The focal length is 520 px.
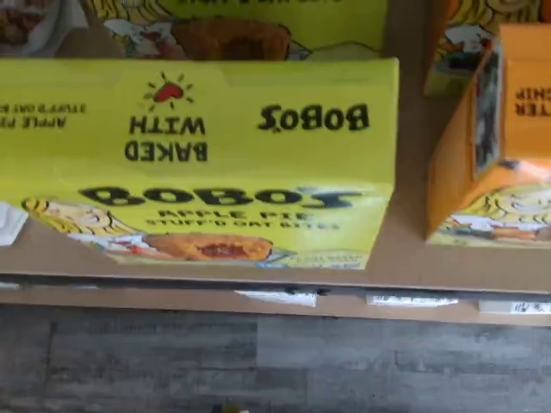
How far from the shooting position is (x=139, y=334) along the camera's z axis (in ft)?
3.412

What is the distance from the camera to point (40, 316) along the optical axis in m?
1.069

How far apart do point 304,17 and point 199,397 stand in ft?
2.883

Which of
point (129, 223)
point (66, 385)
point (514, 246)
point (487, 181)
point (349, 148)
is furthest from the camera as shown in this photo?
point (66, 385)

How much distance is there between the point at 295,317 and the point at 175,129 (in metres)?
0.872

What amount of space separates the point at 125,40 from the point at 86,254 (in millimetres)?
134

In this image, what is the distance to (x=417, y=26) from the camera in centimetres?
34.3

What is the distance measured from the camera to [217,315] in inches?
40.68

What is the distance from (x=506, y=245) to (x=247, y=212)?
0.534ft

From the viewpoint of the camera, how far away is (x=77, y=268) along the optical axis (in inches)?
13.08

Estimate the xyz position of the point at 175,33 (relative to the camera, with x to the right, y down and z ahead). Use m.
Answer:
(-0.059, -0.101, 0.288)

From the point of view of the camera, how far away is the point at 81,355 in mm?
1042

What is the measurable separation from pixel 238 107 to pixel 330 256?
0.123 metres

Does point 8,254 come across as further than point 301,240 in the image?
Yes

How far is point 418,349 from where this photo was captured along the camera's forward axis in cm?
98.1

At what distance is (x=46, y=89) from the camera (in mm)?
186

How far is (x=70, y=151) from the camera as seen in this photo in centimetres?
18.0

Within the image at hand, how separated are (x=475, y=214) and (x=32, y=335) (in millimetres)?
1047

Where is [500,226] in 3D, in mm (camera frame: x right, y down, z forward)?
(105, 5, 251)

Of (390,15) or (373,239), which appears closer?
(373,239)

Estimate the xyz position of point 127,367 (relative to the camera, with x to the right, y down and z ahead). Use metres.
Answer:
(-0.305, 0.299, 1.027)

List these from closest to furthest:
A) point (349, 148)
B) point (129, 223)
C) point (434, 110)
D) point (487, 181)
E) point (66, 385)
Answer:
1. point (349, 148)
2. point (487, 181)
3. point (129, 223)
4. point (434, 110)
5. point (66, 385)

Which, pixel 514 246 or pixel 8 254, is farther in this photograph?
pixel 8 254
